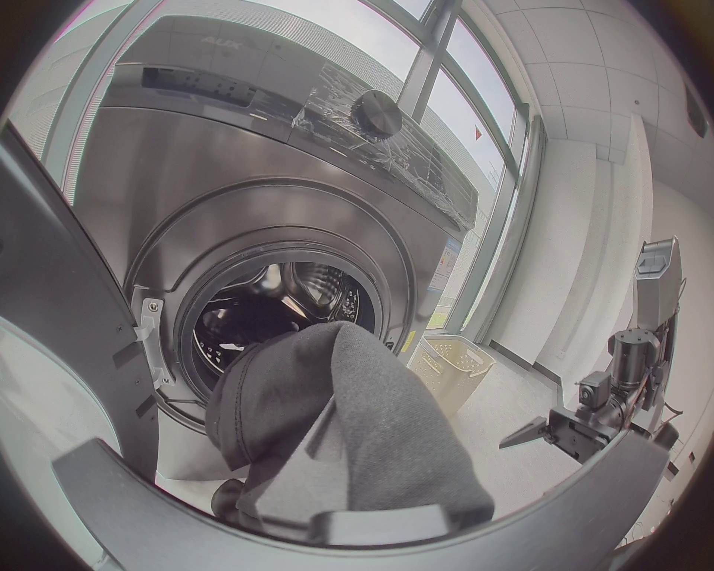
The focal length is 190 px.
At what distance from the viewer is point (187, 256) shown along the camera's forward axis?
15.0 cm

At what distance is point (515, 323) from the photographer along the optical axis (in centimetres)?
178.3

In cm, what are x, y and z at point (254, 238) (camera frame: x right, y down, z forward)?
(-10.4, -4.8, 18.1)

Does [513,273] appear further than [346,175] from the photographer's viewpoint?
Yes

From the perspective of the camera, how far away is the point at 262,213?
174 millimetres

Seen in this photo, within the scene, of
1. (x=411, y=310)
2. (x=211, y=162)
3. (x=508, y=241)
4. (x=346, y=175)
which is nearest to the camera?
(x=211, y=162)

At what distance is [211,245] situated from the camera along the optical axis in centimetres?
16.0

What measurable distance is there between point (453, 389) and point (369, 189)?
0.749 m

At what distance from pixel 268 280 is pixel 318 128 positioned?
0.398 meters

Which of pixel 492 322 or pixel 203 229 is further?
pixel 492 322

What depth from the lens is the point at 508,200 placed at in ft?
5.231

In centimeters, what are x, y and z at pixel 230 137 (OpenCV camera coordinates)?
(-11.0, -12.9, 12.4)

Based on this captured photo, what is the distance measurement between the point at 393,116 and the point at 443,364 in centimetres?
73.5

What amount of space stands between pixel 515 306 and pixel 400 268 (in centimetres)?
228.3

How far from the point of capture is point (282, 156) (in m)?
0.155

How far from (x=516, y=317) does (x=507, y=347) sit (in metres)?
0.374

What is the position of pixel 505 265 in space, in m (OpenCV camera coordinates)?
(1.590, -0.206, 1.731)

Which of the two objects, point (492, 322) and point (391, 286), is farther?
point (492, 322)

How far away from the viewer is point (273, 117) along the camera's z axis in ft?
0.432

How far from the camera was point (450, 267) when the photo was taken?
0.374 m

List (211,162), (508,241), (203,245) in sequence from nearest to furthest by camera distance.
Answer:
(211,162)
(203,245)
(508,241)

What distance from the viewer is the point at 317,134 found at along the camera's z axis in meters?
0.157

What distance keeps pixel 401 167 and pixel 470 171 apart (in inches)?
59.99
